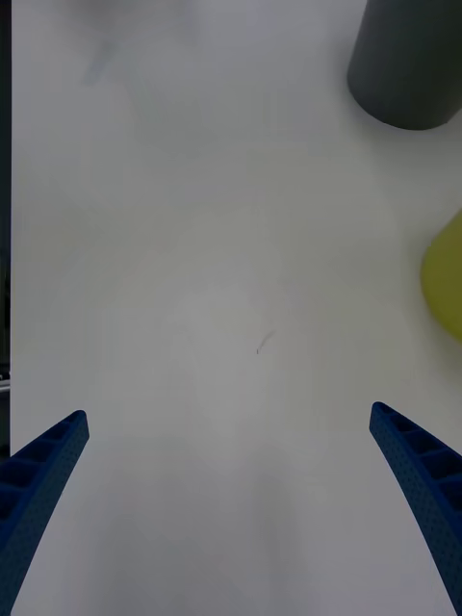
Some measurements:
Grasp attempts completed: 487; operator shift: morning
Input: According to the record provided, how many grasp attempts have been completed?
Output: 487 grasp attempts
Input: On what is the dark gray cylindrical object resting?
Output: The dark gray cylindrical object is resting on a white surface.
Input: Where along the depth axis is the spot seen at <403, 67>, counting from the camera? Measure in centimeters. Leave out the unit.
Output: 41.0
Input: Compute the depth of the spot seen at <445, 279> in camera coordinates. Measure in centimeters. Leave out the unit.
Output: 36.8
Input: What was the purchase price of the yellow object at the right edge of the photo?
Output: The purchase price of the yellow object cannot be determined from the photo.
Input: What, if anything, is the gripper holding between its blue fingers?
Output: Nothing.
